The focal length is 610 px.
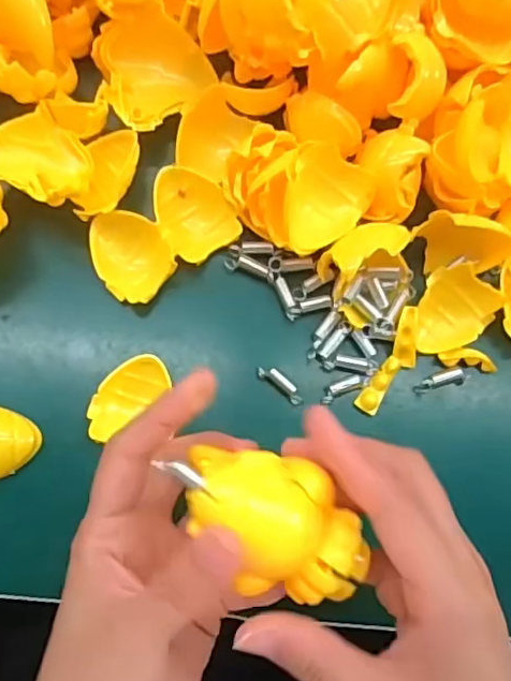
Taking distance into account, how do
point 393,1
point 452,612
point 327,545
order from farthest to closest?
point 393,1 → point 327,545 → point 452,612

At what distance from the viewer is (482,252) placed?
1.011ft

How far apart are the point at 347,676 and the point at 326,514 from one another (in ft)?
0.174

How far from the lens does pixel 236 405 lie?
0.983 ft

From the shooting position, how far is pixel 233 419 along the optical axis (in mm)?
299

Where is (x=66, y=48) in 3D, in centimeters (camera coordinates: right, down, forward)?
(-9.3, -14.1, 32.5)

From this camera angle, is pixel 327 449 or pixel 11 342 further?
pixel 11 342

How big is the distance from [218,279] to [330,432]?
0.134 metres

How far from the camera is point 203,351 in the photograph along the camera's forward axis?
11.90 inches

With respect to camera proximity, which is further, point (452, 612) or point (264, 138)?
point (264, 138)

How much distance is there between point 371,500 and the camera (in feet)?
0.642

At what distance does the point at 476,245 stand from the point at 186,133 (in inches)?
5.93

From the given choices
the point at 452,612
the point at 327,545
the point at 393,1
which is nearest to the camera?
the point at 452,612

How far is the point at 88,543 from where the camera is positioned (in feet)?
0.713

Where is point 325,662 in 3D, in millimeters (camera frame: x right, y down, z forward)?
(23, 105, 187)

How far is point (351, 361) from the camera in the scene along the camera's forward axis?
0.300 m

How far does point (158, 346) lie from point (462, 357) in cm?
15.1

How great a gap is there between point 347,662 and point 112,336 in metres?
0.187

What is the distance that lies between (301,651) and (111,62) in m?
0.275

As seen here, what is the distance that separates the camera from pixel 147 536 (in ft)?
0.751

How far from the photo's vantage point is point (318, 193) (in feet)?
0.942

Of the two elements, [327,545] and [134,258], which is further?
[134,258]

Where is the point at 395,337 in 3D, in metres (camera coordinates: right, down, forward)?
(0.068, 0.000, 0.299)
